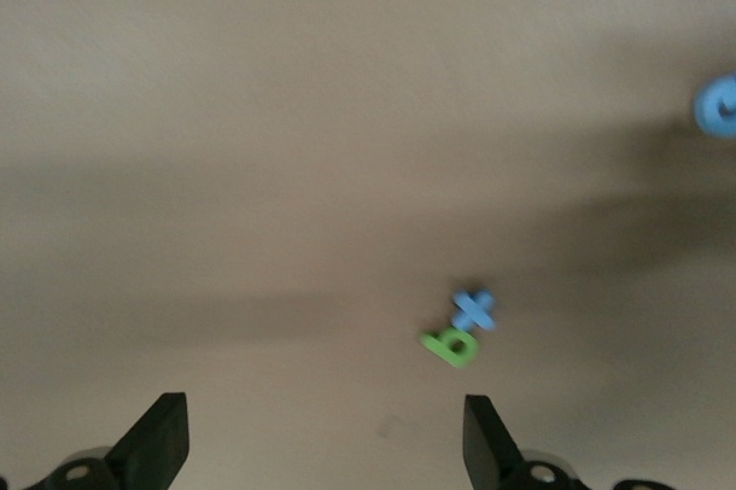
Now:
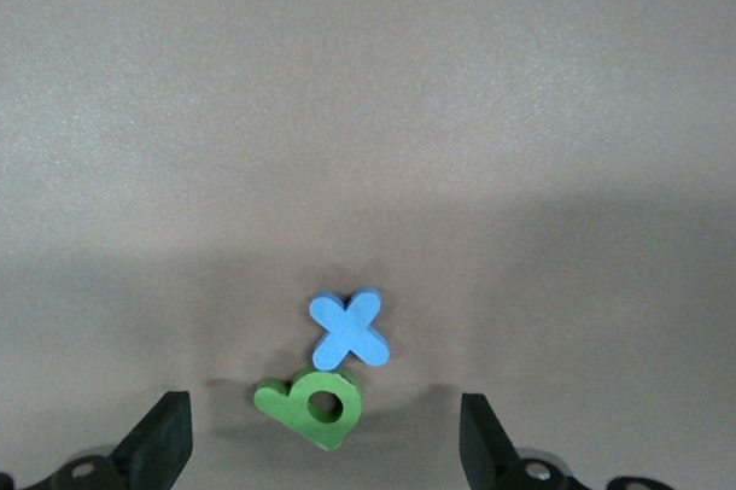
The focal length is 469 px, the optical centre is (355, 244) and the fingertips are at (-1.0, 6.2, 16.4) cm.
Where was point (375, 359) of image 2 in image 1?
[486, 326]
